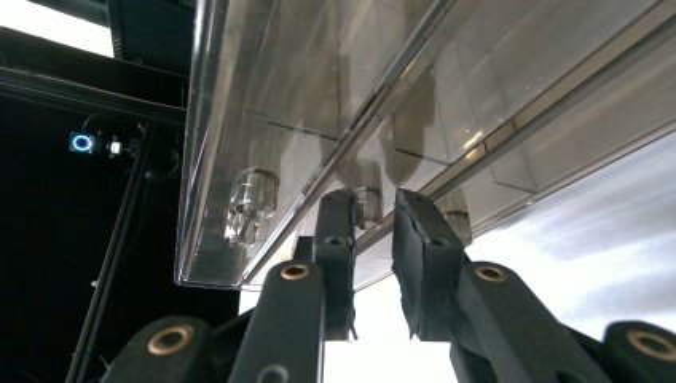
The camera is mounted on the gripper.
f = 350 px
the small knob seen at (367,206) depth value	88 millimeters.
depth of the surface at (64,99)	1349 millimeters.
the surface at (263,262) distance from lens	159 millimeters.
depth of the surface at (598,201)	92 millimeters.
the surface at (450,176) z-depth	83 millimeters.
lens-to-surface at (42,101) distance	1339 millimeters.
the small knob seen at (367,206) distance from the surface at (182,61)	1700 millimeters.
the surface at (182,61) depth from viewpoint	1527 millimeters.
